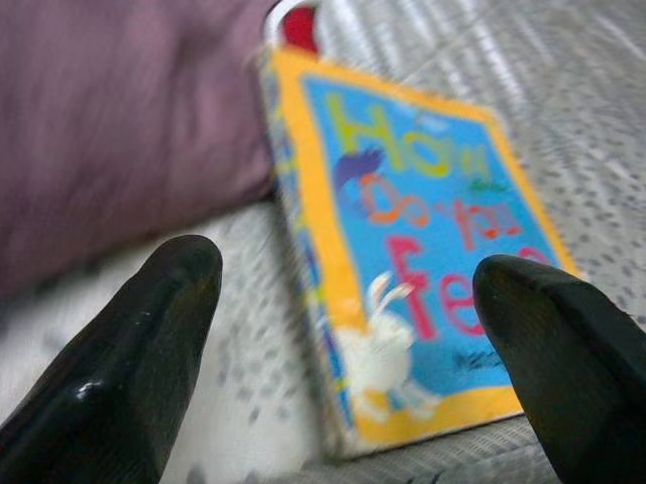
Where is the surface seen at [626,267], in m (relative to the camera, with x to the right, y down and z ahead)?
(0.172, 0.015, 0.232)

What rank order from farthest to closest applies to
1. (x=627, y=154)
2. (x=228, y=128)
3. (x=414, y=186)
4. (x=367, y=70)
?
(x=627, y=154) > (x=367, y=70) > (x=414, y=186) > (x=228, y=128)

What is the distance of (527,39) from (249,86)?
32.7 centimetres

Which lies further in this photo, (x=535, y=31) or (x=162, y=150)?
(x=535, y=31)

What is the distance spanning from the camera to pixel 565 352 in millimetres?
69

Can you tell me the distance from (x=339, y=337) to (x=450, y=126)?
158 millimetres

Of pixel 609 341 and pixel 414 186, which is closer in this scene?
pixel 609 341

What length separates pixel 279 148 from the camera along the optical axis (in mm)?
162

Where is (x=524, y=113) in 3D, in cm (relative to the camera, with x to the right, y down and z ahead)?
(14.4, -9.3, 29.4)

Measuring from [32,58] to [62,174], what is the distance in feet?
0.084

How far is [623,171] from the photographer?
0.294m

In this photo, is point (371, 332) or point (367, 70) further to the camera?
point (367, 70)

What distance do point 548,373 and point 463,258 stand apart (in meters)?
0.101

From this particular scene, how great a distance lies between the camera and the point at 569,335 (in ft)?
0.222

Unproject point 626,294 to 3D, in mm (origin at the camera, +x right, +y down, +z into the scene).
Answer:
(162, 29, 218)

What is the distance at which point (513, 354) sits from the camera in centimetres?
8.6

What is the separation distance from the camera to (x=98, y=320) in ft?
0.213

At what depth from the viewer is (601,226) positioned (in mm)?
246

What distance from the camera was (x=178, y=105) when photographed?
12.6 cm

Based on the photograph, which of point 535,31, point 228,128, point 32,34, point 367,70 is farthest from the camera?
point 535,31

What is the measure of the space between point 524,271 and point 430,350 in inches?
2.42

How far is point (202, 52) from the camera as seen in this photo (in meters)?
0.142

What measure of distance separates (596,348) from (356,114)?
0.155 metres
